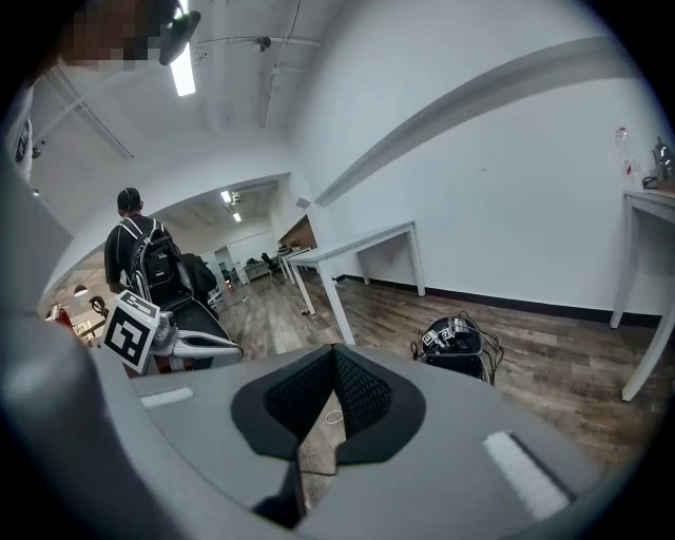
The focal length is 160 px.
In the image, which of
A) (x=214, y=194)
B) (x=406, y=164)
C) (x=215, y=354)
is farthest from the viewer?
(x=214, y=194)

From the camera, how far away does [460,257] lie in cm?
109.4

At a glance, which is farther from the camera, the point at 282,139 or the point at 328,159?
the point at 282,139

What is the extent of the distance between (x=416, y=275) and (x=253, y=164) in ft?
9.75

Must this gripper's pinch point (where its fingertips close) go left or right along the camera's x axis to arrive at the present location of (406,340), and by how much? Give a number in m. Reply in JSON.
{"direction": "right", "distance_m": 0.516}

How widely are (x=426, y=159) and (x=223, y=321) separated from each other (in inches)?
157.71

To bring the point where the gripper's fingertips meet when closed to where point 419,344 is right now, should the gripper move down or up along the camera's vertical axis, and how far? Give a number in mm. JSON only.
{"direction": "down", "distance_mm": 469}

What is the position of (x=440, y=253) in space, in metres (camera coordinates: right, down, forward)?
(0.907, -0.121, 1.245)

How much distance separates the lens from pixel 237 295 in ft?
15.40

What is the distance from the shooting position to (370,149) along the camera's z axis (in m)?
1.24

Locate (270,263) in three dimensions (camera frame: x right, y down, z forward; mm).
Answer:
(-2421, -160, 5580)

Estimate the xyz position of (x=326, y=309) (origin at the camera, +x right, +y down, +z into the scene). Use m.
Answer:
(-0.131, 0.543, 2.008)

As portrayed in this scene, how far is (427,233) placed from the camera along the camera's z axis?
1287mm

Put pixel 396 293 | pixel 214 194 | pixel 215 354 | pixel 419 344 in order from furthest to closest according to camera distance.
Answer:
pixel 214 194 > pixel 396 293 > pixel 419 344 > pixel 215 354

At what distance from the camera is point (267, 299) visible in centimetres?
343.4

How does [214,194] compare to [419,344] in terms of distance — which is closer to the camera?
[419,344]

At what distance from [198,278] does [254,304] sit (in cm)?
232.3

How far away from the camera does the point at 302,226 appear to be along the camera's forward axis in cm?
397.9

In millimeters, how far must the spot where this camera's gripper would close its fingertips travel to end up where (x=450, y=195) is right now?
1361

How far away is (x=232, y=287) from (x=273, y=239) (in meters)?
2.40

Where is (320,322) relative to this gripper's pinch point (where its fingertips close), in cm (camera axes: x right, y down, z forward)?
(-18.0, 56.8, 163.6)

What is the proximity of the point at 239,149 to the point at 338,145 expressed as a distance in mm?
1868

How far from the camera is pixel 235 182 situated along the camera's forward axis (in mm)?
2153

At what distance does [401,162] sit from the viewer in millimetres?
1206

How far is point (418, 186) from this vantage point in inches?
46.27

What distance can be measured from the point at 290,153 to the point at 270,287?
3.65 m

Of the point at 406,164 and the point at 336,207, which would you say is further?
the point at 336,207
